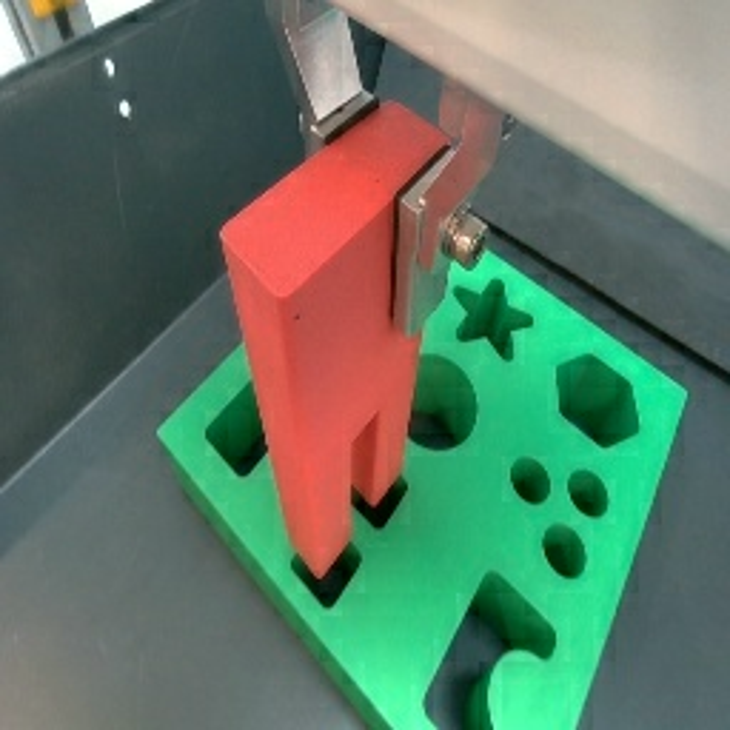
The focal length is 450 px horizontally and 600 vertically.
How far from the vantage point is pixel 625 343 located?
1.171 ft

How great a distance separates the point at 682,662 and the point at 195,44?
423 mm

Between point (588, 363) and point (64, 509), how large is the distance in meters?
0.343

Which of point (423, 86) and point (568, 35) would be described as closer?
point (568, 35)

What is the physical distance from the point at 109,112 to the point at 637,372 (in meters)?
0.356

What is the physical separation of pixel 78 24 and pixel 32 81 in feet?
0.223

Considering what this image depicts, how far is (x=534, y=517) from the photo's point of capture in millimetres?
234

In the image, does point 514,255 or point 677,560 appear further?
point 514,255

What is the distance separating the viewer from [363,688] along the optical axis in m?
0.195

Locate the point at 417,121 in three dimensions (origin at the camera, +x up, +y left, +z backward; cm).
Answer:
(5.0, -1.7, -12.0)

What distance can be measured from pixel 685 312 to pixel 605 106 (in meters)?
0.359

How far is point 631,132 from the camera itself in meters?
0.067

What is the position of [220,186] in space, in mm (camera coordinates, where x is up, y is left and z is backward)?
(107, 109, -355)

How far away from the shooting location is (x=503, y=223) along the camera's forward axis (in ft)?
1.337

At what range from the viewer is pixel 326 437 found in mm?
147

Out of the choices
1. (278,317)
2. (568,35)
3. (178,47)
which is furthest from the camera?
(178,47)

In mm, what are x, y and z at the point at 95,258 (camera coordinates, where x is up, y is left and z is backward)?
(53, 174, -293)

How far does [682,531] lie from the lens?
0.285 m

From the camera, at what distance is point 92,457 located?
0.963 ft

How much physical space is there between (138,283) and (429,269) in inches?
10.72

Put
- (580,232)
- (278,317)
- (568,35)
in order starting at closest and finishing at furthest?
(568,35)
(278,317)
(580,232)

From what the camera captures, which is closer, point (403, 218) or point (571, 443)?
point (403, 218)

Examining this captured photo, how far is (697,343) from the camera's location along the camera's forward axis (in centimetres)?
34.8
